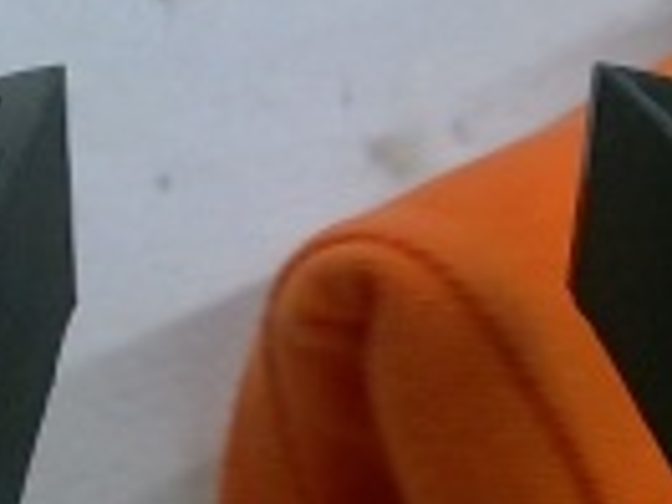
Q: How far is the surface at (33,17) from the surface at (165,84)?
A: 0.025 meters
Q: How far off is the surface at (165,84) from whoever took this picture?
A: 0.178 meters
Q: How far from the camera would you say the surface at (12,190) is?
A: 0.084 meters
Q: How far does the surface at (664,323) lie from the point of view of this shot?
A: 0.095 meters
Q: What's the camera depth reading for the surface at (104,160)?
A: 0.166 meters
